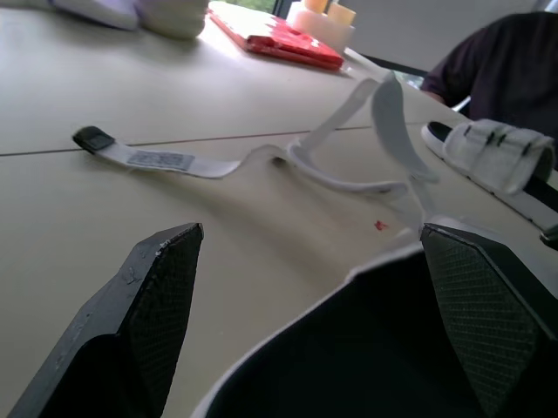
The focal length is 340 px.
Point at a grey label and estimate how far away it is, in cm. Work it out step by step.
Position in the image: (158, 160)
Edge pixels: (131, 157), (191, 162)
Span in the image = sqrt((191 - 131)^2 + (162 - 157)^2) = 60 px
True span: about 3.8 cm
Distance from the camera = focal length * true span / span in the image = 340 * 3.8 / 60 = 21.5 cm
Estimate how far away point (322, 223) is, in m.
0.248
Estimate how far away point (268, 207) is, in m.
0.242
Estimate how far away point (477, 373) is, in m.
0.073
